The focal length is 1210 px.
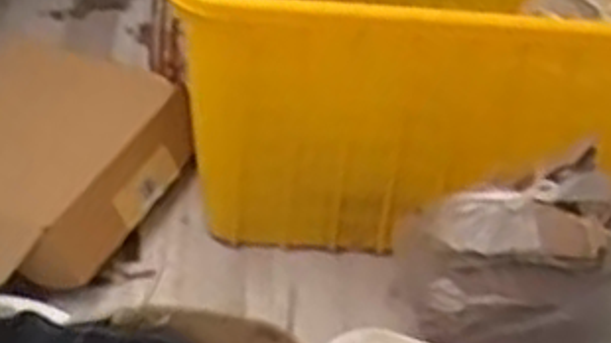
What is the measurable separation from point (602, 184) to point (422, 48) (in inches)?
9.61

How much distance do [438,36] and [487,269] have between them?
0.256 metres

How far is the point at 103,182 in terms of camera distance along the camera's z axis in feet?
5.020

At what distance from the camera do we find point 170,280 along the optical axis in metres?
1.543

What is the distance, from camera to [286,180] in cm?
152.2

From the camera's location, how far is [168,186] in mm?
1645

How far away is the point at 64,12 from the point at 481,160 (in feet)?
2.894

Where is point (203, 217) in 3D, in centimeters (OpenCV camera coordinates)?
(-13.3, 6.1, 161.5)

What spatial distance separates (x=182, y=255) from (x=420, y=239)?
1.263ft

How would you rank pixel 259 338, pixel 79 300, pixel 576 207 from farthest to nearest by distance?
pixel 79 300 → pixel 576 207 → pixel 259 338

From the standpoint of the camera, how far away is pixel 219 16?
1326mm

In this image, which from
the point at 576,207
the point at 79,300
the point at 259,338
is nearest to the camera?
the point at 259,338

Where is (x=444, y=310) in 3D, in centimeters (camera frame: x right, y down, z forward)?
(15.5, 15.5, 134.4)

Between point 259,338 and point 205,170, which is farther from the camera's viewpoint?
point 205,170

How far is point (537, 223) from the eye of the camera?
4.117 feet

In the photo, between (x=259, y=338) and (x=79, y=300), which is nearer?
(x=259, y=338)

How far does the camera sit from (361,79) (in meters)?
1.373

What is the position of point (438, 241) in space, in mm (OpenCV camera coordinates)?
(146, 77, 1325)

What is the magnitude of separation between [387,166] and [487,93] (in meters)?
0.175

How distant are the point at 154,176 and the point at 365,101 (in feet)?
1.174

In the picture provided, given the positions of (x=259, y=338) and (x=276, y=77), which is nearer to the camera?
(x=259, y=338)

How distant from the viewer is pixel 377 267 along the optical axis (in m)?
1.493

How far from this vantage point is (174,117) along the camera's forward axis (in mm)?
1661
